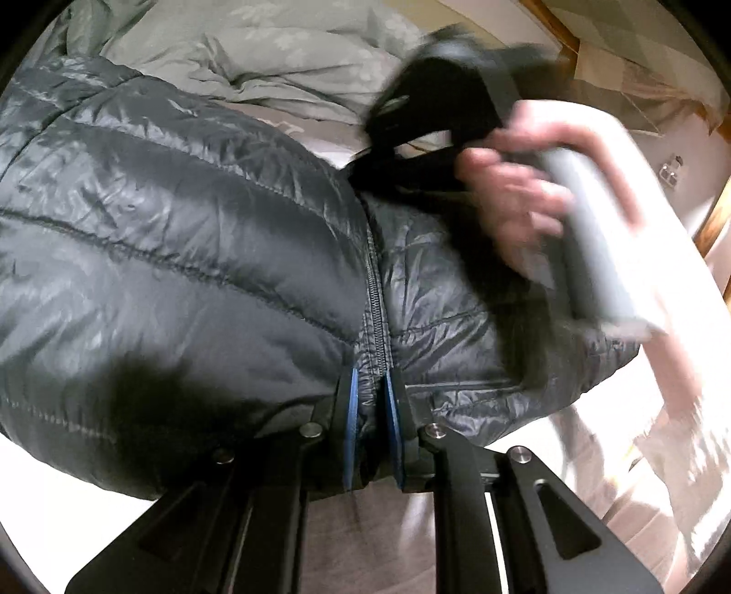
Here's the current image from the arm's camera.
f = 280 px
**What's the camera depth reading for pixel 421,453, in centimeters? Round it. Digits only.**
7

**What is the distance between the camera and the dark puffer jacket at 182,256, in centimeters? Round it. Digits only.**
8

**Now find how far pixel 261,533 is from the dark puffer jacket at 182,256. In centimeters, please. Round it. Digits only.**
9

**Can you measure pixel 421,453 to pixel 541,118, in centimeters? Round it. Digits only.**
14

